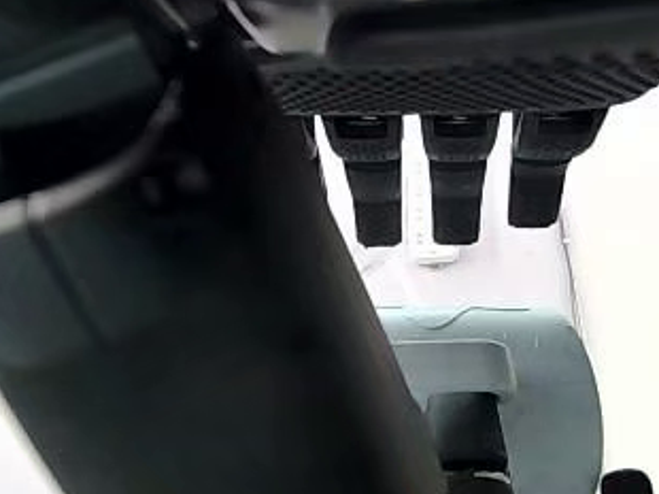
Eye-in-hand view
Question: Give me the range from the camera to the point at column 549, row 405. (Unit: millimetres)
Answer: About 178 mm.

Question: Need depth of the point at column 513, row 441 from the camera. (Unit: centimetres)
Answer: About 17.7 cm.

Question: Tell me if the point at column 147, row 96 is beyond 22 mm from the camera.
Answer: Yes.

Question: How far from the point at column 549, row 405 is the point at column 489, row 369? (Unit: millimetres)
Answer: About 32 mm.

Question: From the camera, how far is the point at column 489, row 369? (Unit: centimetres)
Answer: About 16.0 cm.

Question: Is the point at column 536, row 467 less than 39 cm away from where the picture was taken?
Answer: Yes.

